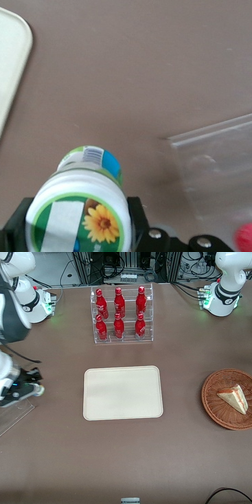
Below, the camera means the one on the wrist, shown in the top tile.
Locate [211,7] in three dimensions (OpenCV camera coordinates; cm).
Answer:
(11.9, -16.6, 37.7)

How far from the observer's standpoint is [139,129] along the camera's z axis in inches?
16.42

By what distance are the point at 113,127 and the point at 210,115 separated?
150 mm

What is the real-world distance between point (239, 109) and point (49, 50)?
299 millimetres

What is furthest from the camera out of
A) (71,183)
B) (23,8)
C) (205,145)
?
(205,145)

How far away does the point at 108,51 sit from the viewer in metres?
0.38

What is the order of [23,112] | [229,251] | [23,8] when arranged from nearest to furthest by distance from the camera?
[229,251] → [23,8] → [23,112]

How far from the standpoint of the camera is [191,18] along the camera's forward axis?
0.38m

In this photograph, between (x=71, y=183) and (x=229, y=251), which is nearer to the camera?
(x=229, y=251)

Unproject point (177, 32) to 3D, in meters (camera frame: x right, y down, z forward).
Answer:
(0.073, -0.134, 0.383)

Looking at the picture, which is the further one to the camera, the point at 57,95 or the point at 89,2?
the point at 57,95

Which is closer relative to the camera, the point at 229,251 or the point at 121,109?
the point at 229,251

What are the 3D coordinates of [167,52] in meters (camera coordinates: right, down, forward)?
(0.059, -0.107, 0.390)

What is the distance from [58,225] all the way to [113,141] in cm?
29.4

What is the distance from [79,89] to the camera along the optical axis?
39.5 cm

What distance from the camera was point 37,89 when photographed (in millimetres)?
391

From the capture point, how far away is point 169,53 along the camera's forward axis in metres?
0.39

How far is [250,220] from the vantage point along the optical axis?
18.40 inches

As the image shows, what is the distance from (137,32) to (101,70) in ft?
0.24

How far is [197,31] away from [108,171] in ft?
0.98

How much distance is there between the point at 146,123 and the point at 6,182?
251mm

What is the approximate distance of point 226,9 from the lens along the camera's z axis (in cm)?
37.9

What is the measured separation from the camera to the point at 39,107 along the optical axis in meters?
0.40
